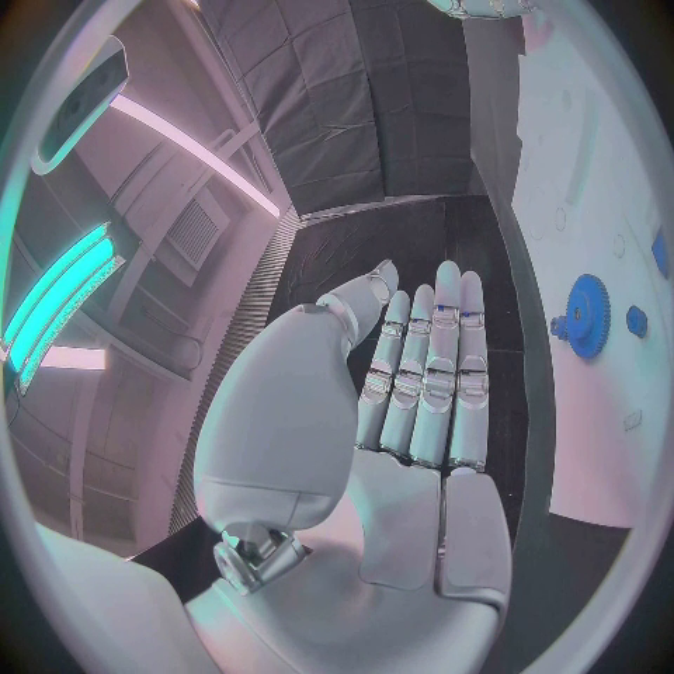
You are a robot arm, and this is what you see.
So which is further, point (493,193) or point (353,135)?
point (353,135)

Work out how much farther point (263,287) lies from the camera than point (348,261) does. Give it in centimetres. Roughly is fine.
33 cm

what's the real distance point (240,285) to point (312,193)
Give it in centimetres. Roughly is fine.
105 cm

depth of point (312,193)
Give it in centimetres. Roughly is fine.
120 cm

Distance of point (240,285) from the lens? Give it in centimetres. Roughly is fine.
174 cm

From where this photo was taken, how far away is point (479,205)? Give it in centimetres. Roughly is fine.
92 cm

